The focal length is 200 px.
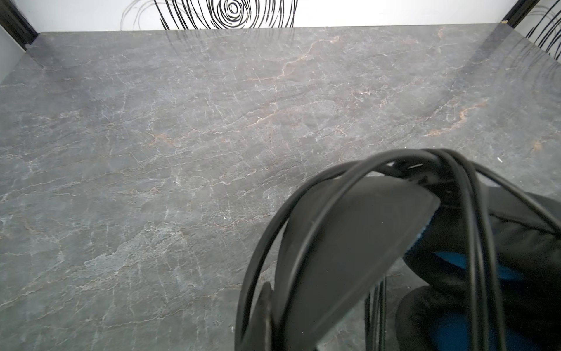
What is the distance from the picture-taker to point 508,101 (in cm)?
36.6

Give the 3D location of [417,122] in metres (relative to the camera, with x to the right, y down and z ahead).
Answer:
(0.231, -0.086, 0.326)

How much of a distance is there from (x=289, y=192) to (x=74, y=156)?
290mm

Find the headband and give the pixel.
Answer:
[358,237]

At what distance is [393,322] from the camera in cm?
19.1

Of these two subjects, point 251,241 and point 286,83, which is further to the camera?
point 286,83

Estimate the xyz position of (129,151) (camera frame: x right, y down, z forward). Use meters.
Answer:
(-0.205, -0.034, 0.269)

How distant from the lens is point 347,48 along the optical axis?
0.423 metres

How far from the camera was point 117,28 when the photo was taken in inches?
17.39

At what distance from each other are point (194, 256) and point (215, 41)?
0.400 meters

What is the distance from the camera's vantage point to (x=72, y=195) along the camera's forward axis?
234 millimetres

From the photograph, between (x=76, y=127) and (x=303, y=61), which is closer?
(x=76, y=127)

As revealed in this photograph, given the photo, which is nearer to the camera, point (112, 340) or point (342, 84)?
point (112, 340)

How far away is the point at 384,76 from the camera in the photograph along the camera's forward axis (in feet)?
1.254

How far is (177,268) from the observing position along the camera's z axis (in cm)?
20.4

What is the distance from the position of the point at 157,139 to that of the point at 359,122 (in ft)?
1.018

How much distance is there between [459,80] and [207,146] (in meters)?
0.495

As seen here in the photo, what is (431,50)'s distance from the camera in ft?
1.437
